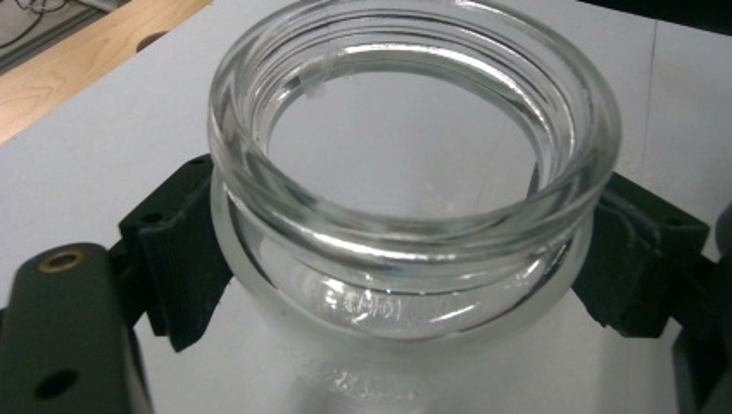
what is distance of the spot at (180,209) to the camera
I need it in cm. 7.7cm
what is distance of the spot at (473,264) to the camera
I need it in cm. 7.6cm
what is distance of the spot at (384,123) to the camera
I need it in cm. 24.9cm
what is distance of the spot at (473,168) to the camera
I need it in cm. 23.1cm
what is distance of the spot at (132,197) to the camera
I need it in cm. 22.7cm
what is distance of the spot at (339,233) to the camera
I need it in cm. 7.3cm
